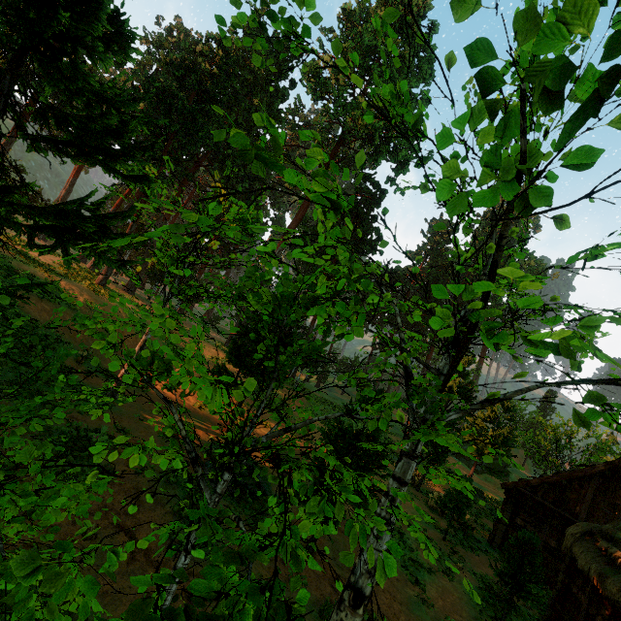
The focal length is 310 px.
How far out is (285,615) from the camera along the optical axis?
1750mm

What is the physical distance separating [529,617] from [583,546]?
4.23 m

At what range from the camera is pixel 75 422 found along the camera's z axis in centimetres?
1084

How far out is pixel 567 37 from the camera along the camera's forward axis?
2629 millimetres

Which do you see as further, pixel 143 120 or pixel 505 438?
pixel 505 438

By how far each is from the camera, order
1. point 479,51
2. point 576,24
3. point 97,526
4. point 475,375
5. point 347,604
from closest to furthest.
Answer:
point 576,24
point 479,51
point 347,604
point 97,526
point 475,375

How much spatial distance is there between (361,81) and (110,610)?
35.2 ft

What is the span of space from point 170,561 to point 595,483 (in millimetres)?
20306

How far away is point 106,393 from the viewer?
14898mm

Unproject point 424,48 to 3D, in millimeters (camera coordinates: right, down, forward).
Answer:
(13574, -31250, 36969)

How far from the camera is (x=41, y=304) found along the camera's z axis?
16125 millimetres

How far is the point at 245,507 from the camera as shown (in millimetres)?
11703

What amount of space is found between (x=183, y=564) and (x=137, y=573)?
380cm

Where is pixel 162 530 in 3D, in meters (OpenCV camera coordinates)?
(-1.57, 2.33, 3.29)

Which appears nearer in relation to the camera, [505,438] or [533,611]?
[533,611]

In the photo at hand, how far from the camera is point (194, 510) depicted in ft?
9.47

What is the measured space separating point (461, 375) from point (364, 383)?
109 ft

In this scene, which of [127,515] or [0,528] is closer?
[0,528]

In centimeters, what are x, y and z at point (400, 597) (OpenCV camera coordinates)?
(318, 1017, 1101)

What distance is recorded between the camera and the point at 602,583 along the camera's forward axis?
1014cm

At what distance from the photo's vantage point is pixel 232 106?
34.5 metres

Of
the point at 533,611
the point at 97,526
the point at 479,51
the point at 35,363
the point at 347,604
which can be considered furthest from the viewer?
the point at 533,611

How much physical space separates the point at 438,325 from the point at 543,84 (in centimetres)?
353
